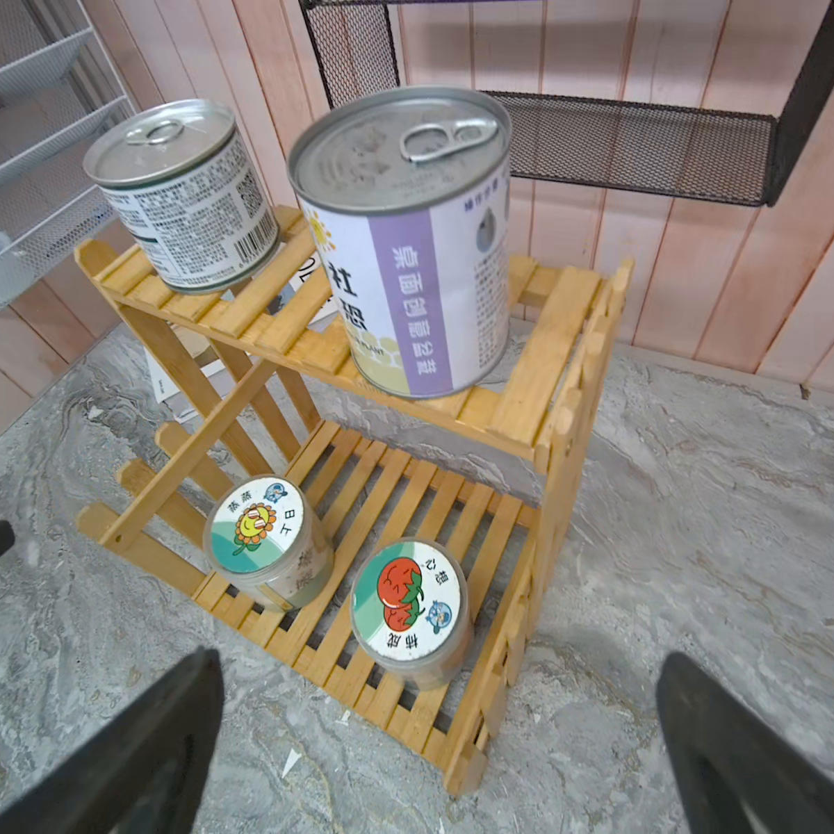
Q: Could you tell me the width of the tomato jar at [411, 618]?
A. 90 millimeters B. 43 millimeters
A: A
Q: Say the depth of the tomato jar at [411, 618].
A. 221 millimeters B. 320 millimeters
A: B
